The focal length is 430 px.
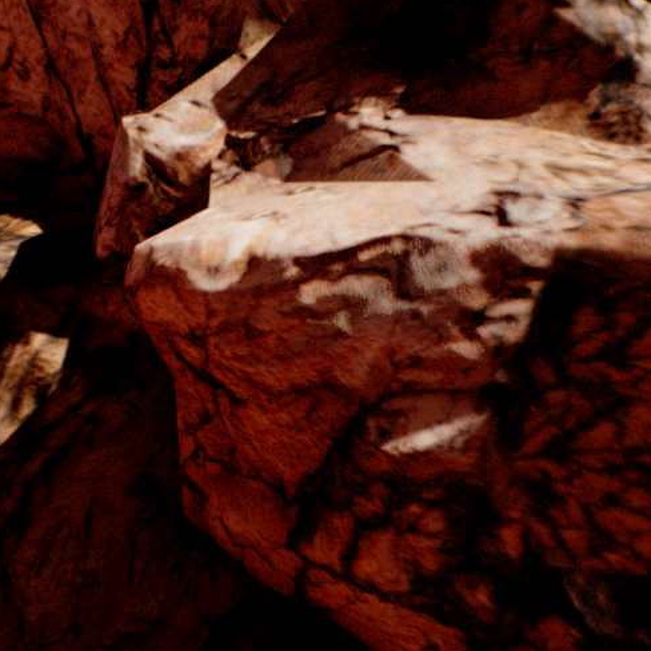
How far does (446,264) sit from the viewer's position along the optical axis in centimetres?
611

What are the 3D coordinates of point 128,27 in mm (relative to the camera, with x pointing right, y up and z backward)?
(-6707, 10052, -14530)

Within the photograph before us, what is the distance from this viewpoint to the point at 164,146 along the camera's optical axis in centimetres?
1057

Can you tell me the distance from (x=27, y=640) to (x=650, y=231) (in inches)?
462

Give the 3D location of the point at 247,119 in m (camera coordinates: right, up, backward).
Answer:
(-2.09, 5.38, -11.38)

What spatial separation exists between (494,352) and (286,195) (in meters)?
5.75

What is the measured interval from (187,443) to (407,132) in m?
8.07

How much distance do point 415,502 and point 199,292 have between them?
13.7 feet

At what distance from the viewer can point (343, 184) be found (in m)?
9.19

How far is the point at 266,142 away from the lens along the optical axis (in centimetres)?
1078

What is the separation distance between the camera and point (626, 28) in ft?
31.1

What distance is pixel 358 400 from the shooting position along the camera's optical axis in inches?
247

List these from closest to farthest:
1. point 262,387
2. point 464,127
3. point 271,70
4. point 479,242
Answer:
point 479,242, point 262,387, point 464,127, point 271,70

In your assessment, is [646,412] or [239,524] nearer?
[646,412]

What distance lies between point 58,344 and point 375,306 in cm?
880

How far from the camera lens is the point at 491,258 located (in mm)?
6109

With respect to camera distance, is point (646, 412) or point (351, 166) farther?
point (351, 166)

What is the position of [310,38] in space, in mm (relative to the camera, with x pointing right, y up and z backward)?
(-502, 8318, -12866)

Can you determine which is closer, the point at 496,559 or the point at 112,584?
the point at 496,559

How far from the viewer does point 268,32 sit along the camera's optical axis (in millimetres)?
12751

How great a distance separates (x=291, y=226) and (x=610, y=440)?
17.0ft

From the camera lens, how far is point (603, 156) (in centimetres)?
810

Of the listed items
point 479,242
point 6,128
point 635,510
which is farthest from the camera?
point 6,128
